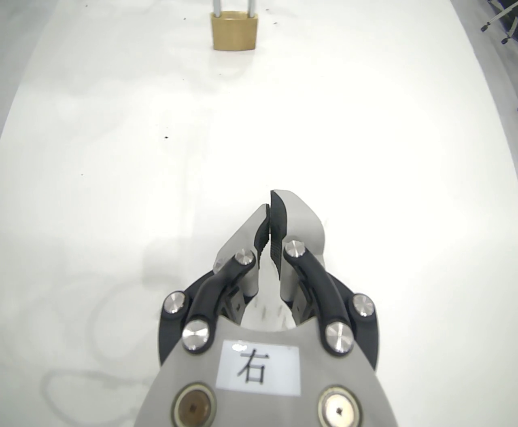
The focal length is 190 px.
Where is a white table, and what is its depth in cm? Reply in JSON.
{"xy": [364, 121], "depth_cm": 20.8}
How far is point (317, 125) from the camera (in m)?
0.20
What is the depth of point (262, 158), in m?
0.18
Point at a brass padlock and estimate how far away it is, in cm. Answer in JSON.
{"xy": [234, 32], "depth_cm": 18.9}
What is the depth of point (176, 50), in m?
0.20
